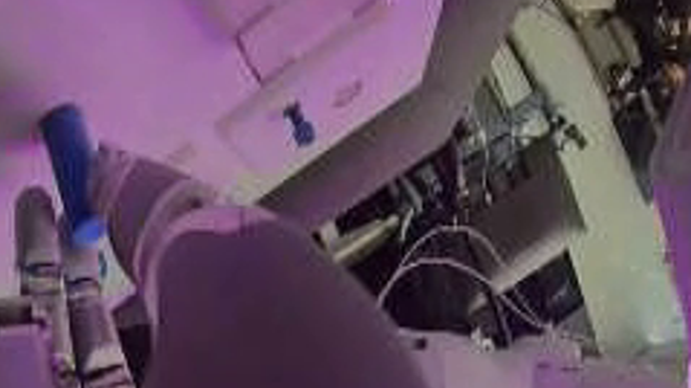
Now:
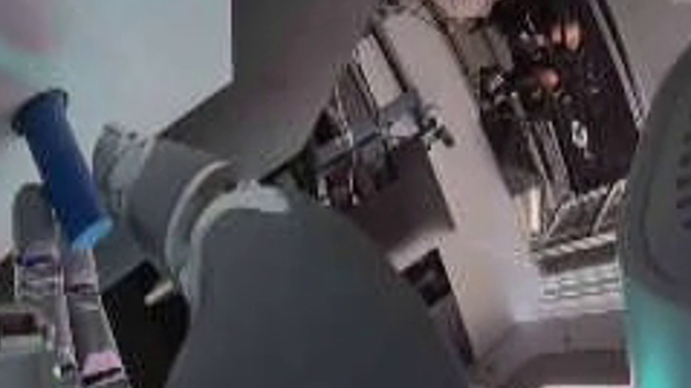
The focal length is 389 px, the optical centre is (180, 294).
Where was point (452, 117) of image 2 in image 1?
[583, 116]
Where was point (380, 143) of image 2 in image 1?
[511, 142]
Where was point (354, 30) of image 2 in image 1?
[492, 46]
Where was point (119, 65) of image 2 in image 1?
[376, 73]
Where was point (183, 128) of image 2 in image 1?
[385, 115]
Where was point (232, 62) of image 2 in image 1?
[421, 72]
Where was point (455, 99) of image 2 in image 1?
[586, 98]
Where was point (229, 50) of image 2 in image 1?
[422, 65]
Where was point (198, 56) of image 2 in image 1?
[407, 69]
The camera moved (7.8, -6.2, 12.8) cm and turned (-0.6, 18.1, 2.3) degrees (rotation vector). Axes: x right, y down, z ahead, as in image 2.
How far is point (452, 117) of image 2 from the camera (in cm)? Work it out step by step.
Match in image 1: (583, 116)
Lens distortion: too large to triangulate
Estimated depth ≈ 244.6 cm
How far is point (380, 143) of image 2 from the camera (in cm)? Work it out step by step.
Match in image 1: (511, 142)
Lens distortion: too large to triangulate
Estimated depth ≈ 141.6 cm
